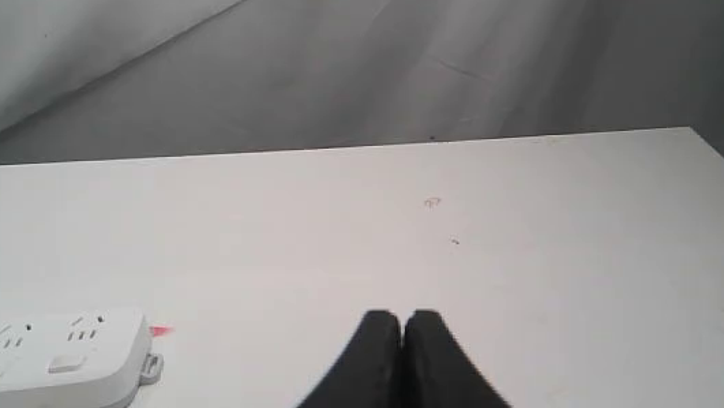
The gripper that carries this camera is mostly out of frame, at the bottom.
Along the direction of approach, how far does the power strip at (37, 369) lie ahead of the tips?
A. 39 cm
B. 7 cm
C. 22 cm
D. 12 cm
C
How far should the end effector advance along its axis to be level with the switch at (68, 362)?
A. 5 cm
B. 10 cm
C. 22 cm
C
Side offset from my fingertips to the power strip at (37, 369)?
A. right by 19 cm
B. left by 19 cm
B
In the left-right direction, how far is the switch at (68, 362) from the fingers?
A. right by 18 cm
B. left by 18 cm
B
